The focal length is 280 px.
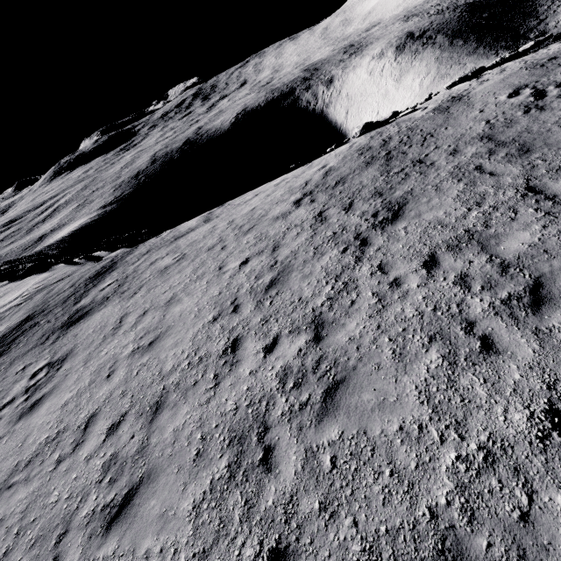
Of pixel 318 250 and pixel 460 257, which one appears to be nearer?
pixel 460 257

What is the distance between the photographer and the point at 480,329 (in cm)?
487

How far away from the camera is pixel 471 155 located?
30.0ft

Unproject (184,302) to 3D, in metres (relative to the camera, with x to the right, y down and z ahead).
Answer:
(-3.23, 0.75, 9.43)

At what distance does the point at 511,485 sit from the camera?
132 inches

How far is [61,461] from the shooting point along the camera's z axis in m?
6.41

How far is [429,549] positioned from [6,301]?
2583 cm

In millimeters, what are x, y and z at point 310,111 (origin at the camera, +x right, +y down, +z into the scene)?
(8618, -48087, 79938)

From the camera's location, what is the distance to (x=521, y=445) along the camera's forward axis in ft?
11.7

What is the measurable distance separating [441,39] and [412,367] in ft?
273

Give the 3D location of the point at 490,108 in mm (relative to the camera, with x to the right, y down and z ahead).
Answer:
(8385, -6879, 11203)

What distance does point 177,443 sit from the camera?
220 inches

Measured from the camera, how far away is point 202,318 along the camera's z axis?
8.35m

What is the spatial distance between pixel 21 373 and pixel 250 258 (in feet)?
30.9

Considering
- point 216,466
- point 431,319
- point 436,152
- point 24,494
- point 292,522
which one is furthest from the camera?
point 436,152

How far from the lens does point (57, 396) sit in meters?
8.34

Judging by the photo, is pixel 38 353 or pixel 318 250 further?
pixel 38 353

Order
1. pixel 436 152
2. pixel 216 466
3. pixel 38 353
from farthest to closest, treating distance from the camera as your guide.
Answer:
pixel 38 353, pixel 436 152, pixel 216 466

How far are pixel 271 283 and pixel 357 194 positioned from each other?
16.1 feet

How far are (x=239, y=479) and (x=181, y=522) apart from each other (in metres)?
1.11

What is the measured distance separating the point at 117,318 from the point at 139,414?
5.12 metres

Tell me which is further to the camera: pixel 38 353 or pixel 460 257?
pixel 38 353

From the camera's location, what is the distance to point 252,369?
244 inches
